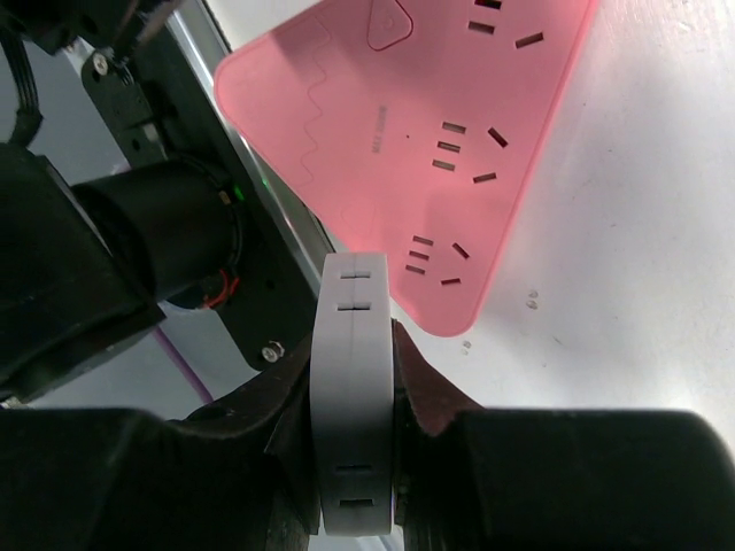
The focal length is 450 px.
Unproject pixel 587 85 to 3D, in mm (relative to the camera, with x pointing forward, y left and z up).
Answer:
(152, -72, 64)

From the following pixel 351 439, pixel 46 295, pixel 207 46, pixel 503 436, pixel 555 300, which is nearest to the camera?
pixel 503 436

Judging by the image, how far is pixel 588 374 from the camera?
7.76 inches

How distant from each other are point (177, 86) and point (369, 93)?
0.127 metres

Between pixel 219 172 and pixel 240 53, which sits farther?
pixel 219 172

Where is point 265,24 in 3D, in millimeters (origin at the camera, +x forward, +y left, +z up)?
(197, 49, 109)

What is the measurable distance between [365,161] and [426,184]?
0.023 m

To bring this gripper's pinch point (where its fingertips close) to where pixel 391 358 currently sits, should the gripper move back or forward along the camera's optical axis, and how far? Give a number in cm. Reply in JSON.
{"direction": "back", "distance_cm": 5.5}

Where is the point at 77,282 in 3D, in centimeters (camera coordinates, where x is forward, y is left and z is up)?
(14.8, 9.9, -0.3)

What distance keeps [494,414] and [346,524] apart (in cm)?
8.1

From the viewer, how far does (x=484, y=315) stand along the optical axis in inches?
8.22

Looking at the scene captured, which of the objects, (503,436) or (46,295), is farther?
(46,295)

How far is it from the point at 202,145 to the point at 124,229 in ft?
0.219

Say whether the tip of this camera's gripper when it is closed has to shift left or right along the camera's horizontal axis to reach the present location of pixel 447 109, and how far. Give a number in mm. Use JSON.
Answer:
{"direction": "right", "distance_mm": 28}

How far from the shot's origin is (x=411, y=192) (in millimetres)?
160

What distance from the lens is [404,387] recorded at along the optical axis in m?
0.090

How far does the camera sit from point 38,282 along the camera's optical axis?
0.459ft

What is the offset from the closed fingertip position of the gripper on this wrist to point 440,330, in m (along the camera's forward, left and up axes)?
(0.035, -0.031, -0.005)

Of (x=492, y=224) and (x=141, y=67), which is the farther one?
(x=141, y=67)

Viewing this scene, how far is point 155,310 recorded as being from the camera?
7.10 inches

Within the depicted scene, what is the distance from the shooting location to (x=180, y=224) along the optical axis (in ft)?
0.673

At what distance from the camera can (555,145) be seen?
16.5 cm

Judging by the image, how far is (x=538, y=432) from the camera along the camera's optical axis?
0.033 m

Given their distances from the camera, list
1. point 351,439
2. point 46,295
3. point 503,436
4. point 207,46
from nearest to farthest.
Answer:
point 503,436, point 351,439, point 46,295, point 207,46

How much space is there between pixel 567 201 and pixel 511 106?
0.052 metres

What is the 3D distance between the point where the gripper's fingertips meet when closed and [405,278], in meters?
0.036

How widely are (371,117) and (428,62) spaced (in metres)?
0.026
